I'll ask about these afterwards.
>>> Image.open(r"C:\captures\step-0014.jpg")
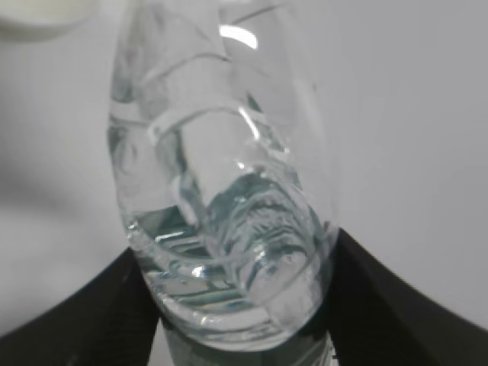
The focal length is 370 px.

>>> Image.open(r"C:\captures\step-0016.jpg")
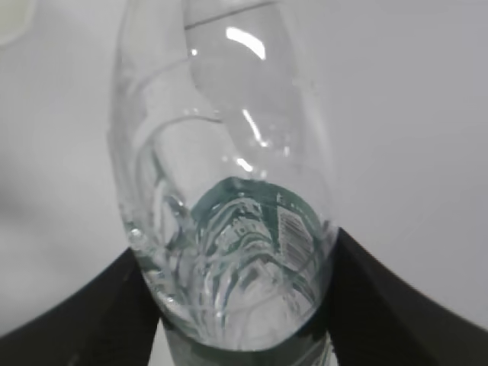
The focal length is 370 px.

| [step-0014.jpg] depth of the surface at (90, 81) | 10.1 inches |
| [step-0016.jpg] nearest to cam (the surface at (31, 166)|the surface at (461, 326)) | the surface at (461, 326) |
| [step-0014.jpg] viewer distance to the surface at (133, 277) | 3.5 inches |
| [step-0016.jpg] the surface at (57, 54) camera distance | 10.2 inches |
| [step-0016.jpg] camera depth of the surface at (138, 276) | 3.6 inches |
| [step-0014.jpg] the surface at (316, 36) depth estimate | 16.8 inches |
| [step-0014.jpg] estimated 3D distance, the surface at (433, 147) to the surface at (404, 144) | 1.0 inches |
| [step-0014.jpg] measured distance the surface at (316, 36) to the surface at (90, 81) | 10.5 inches |
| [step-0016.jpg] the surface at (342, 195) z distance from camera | 14.9 inches |
